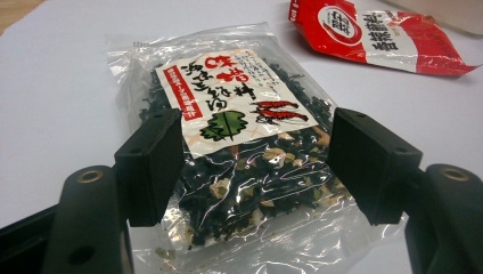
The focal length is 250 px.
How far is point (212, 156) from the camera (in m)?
0.155
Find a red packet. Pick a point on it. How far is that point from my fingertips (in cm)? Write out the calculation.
Where the fingertips would meet: at (252, 126), depth ≈ 10.8 cm
Red packet: at (398, 40), depth ≈ 30.7 cm
Ahead = object depth − fingertip depth = 30.7 − 10.8 = 19.9 cm
Right of the fingertips ≈ 19.1 cm
Down from the fingertips ≈ -11.6 cm
Distance = √(ahead² + right² + down²) = √(19.9² + 19.1² + (-11.6)²) = 29.9 cm
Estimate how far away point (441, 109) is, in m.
0.247
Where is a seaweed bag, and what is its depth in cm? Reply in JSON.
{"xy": [220, 72], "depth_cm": 22.1}
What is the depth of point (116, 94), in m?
0.225
